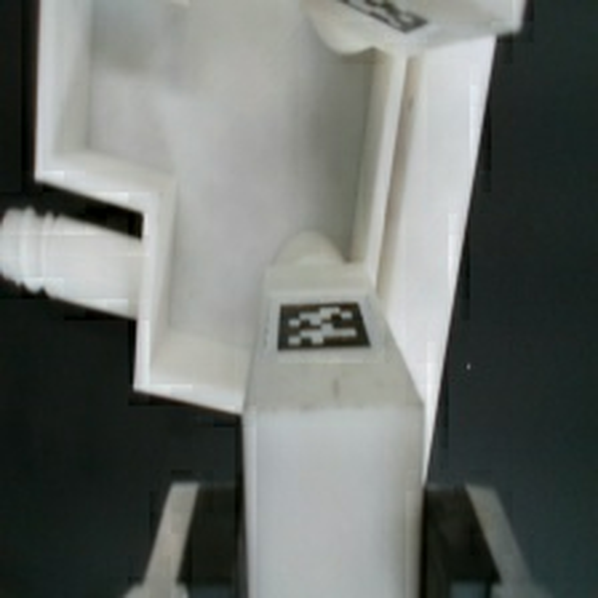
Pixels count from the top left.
shallower of pixel <583, 516> and pixel <180, 241>: pixel <180, 241>
pixel <319, 233> rearward offset from pixel <300, 521>: 8.6 centimeters
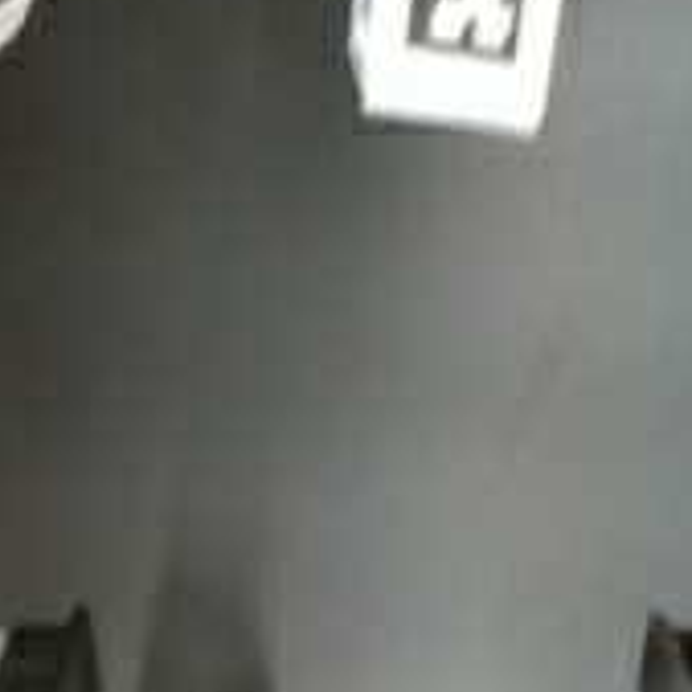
shallower of pixel <268, 42> and pixel <272, 460>: pixel <268, 42>
